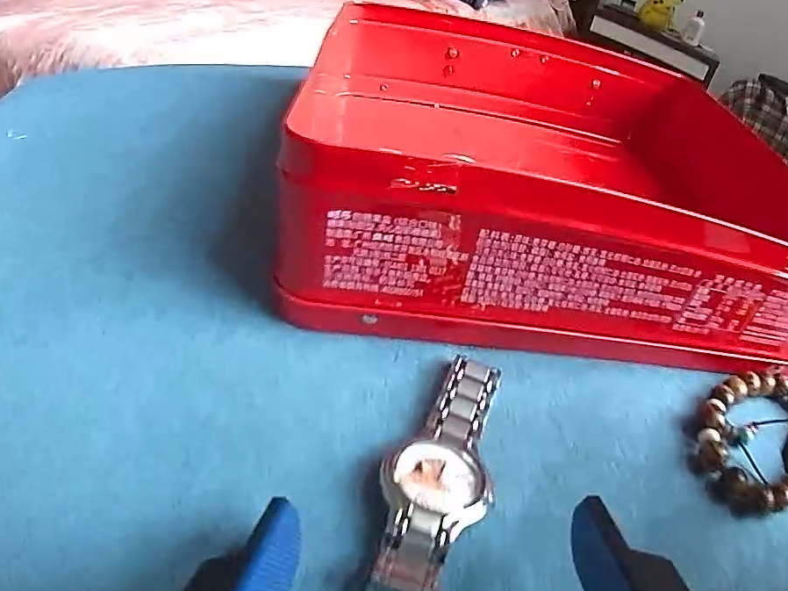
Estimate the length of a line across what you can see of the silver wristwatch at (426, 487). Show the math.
Actual size ~ 2.9 cm
Endpoints: (381, 481), (492, 496)
Apparent size = sqrt((492 - 381)**2 + (496 - 481)**2) = 112 px
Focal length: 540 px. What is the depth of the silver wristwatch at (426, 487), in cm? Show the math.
Distance = focal length * actual size / apparent size = 540 * 2.9 / 112 = 14.0 cm
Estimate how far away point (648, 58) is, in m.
1.57
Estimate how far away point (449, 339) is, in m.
0.18
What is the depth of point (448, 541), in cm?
12.9
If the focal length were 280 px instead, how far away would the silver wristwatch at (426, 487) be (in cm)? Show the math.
Distance = focal length * actual size / apparent size = 280 * 2.9 / 112 = 7.2 cm
